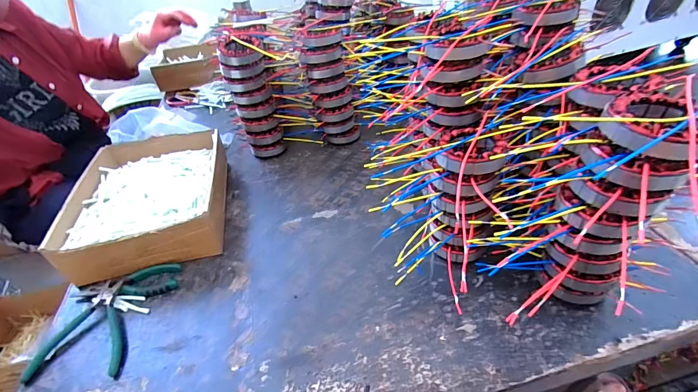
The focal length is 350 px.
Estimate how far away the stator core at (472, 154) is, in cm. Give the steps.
Edge pixels: (437, 140), (508, 149)
Actual span parallel to the image plane ≈ 9.1 cm
Span in pixels = √((508 − 437)² + (149 − 140)²) = 72 px
Distance from the camera = focal length × actual span ÷ span in pixels = 350 × 9.1 ÷ 72 = 44.2 cm
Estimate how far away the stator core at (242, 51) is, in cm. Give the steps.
Edge pixels: (217, 48), (262, 47)
Actual span parallel to the image plane ≈ 9.2 cm
Span in pixels = √((262 − 217)² + (48 − 47)²) = 45 px
Distance from the camera = focal length × actual span ÷ span in pixels = 350 × 9.2 ÷ 45 = 71.6 cm
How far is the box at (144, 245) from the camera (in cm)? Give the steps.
Edge pixels: (39, 248), (226, 205)
Actual span parallel to the image plane ≈ 36.9 cm
Span in pixels = √((226 − 39)² + (248 − 205)²) = 192 px
Distance from the camera = focal length × actual span ÷ span in pixels = 350 × 36.9 ÷ 192 = 67.3 cm
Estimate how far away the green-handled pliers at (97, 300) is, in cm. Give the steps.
Edge pixels: (112, 280), (112, 377)
Actual span parallel to the image plane ≈ 13.5 cm
Span in pixels = 377 − 280 = 97 px
Distance from the camera = focal length × actual span ÷ span in pixels = 350 × 13.5 ÷ 97 = 48.7 cm
